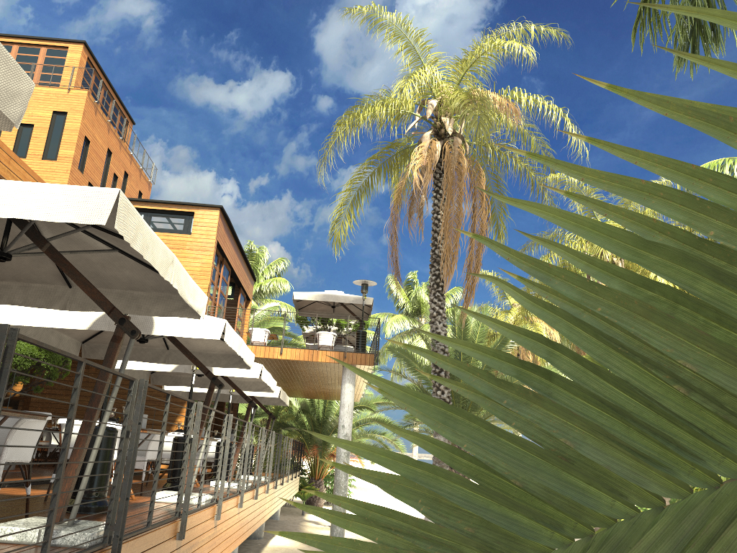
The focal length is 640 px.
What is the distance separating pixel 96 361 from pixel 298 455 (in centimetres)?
732

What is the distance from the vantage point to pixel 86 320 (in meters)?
6.51

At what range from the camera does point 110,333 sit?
854 centimetres

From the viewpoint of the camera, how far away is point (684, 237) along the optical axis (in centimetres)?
37

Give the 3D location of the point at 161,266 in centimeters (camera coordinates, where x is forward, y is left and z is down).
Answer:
(419, 136, 2)

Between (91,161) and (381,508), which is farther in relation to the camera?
(91,161)

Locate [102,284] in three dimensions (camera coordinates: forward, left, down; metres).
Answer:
(5.56, 2.32, 0.18)

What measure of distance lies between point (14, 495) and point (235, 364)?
120 inches

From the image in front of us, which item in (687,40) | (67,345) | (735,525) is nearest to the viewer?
(735,525)

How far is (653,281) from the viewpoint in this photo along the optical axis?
15.7 inches

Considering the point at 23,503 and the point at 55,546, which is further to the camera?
the point at 23,503

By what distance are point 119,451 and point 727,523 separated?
13.5ft

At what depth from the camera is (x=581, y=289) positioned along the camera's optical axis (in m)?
0.42

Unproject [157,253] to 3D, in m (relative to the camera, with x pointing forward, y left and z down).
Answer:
(4.06, 1.35, -0.07)

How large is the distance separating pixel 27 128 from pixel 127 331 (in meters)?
27.0

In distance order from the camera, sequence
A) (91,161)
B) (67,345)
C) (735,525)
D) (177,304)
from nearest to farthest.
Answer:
1. (735,525)
2. (177,304)
3. (67,345)
4. (91,161)

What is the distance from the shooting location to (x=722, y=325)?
36 centimetres

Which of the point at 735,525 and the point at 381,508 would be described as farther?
the point at 381,508

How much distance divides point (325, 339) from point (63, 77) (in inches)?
779

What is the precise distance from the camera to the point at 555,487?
0.42 meters

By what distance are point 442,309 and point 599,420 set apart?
14.0 meters

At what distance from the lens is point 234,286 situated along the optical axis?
25128 mm

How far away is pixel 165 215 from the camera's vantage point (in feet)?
59.0
